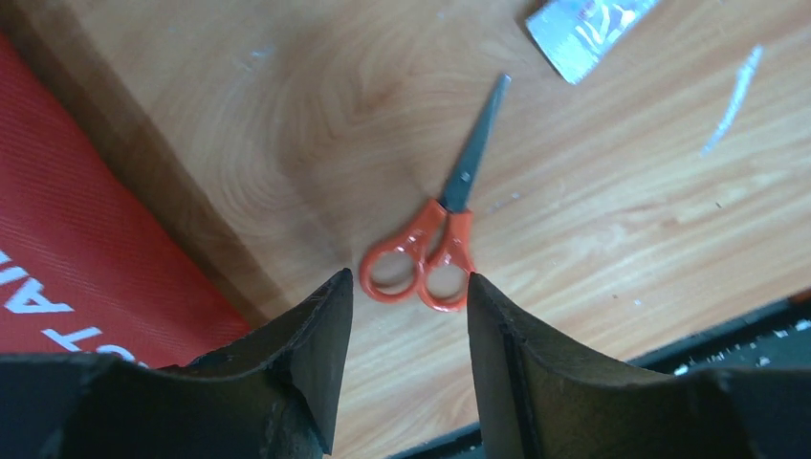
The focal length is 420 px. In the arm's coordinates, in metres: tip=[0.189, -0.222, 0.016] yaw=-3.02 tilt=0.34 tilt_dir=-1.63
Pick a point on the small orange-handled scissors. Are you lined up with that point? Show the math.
Small orange-handled scissors: pixel (409, 243)
Where the gripper would land: (407, 267)
Error right in the image ≈ 0.000 m
Error up in the image ≈ 0.012 m
Image right, in the arm's axes = (cos(yaw), sin(yaw)) = (cos(-3.02), sin(-3.02)) = (-0.993, -0.121)
Image up, in the arm's axes = (-sin(yaw), cos(yaw)) = (0.121, -0.993)
Move = error right × image right + error up × image up = 0.000 × (-0.993, -0.121) + 0.012 × (0.121, -0.993) = (0.001, -0.012) m
Goal = tip + move = (0.189, -0.222) + (0.001, -0.012) = (0.190, -0.234) m
Length of the move = √(0.001² + (-0.012)²) = 0.012 m
Lined up (within 0.02 m)? 0.012 < 0.02, so yes
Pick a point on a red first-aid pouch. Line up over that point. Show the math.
Red first-aid pouch: pixel (105, 292)
Where the gripper would land: (407, 267)
Error right in the image ≈ -0.081 m
Error up in the image ≈ 0.023 m (as if seen from straight overhead; perspective puts the point's pixel below the landing spot)
Image right, in the arm's axes = (cos(yaw), sin(yaw)) = (cos(-3.02), sin(-3.02)) = (-0.993, -0.121)
Image up, in the arm's axes = (-sin(yaw), cos(yaw)) = (0.121, -0.993)
Move = error right × image right + error up × image up = -0.081 × (-0.993, -0.121) + 0.023 × (0.121, -0.993) = (0.083, -0.013) m
Goal = tip + move = (0.189, -0.222) + (0.083, -0.013) = (0.272, -0.235) m
Length of the move = √(0.083² + (-0.013)²) = 0.084 m
Lined up to begin with (within 0.02 m)? 0.084 ≥ 0.02, so no
